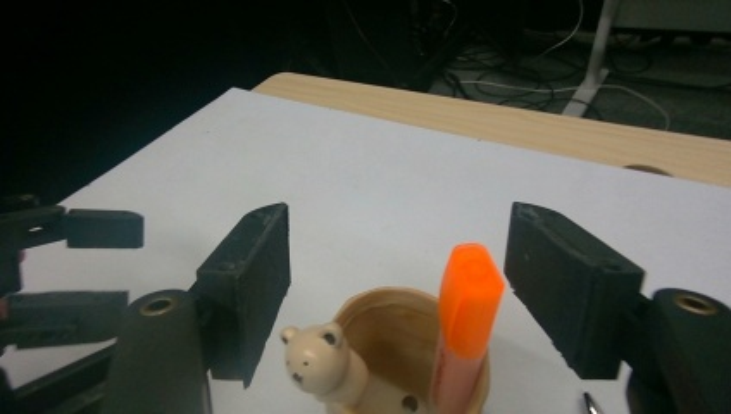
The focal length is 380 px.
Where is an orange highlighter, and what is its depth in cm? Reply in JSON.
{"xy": [473, 285], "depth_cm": 12.4}
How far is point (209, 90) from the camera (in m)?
1.216
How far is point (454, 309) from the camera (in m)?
0.130
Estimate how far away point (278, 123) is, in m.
0.474
